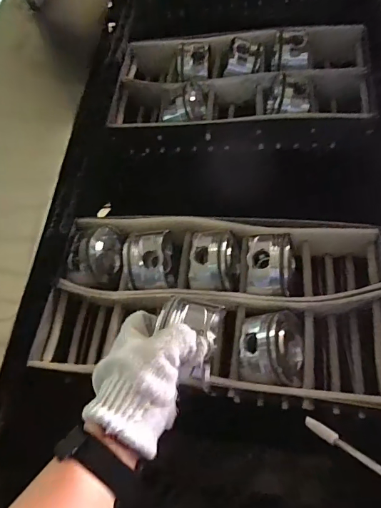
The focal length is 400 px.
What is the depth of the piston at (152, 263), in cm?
54.2
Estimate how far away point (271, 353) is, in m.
0.428
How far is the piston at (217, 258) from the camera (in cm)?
51.7
